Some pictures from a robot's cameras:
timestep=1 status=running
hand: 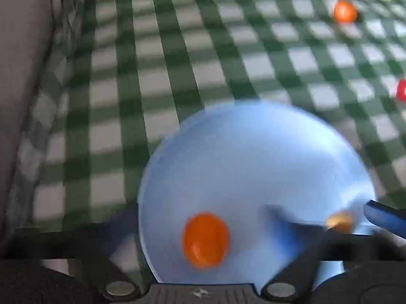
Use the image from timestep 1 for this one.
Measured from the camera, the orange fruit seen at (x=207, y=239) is 18.4 cm away.
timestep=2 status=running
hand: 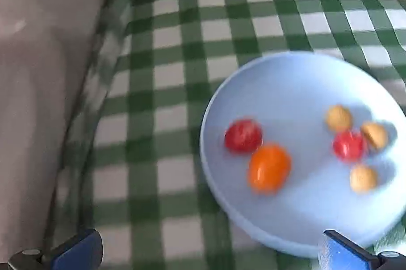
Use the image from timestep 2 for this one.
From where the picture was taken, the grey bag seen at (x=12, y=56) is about 21.8 cm away.
